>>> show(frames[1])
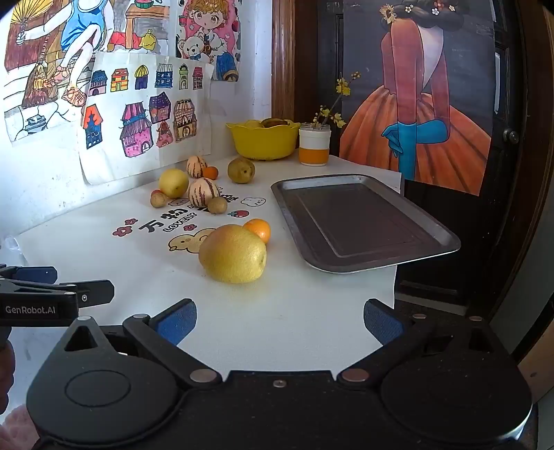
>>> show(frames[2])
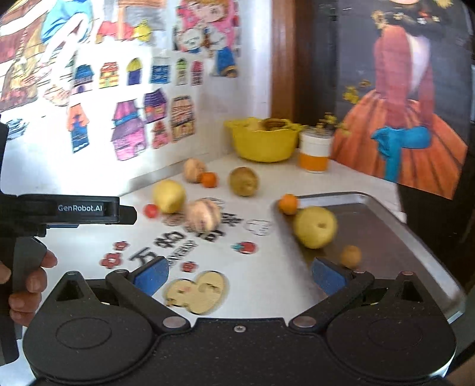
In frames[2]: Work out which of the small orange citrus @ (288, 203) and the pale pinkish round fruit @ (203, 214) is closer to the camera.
The pale pinkish round fruit, by the look of it.
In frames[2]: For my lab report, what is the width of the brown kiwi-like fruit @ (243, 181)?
About 5.7 centimetres.
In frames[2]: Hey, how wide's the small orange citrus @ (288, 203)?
About 3.3 centimetres across.
